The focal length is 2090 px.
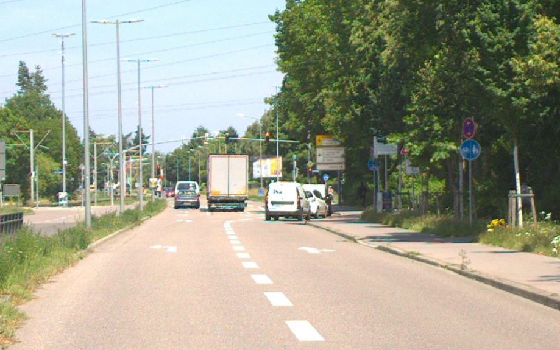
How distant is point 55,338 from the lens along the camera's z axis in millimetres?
20924

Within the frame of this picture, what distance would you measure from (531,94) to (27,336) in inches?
1302

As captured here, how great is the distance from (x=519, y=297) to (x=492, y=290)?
2046mm

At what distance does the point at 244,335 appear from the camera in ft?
70.3

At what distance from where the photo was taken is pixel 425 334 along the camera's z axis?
72.2 ft

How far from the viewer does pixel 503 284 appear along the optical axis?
32.6 metres

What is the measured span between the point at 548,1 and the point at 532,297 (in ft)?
75.1

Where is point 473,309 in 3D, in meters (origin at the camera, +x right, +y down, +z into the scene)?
(2.43, 1.68, 26.33)

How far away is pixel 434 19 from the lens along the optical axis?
78138 mm

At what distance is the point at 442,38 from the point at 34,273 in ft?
163

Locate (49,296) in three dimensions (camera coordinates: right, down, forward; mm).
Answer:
(-3076, 1616, 27725)

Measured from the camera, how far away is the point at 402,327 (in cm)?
2303

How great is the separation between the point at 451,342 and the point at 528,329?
2.17 m

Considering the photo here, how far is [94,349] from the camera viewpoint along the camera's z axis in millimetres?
19521

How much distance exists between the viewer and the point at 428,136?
77450 millimetres

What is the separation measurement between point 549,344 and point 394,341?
1.62m

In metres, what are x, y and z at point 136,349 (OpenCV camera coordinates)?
(-1.35, 1.62, 19.57)

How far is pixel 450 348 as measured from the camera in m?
20.0
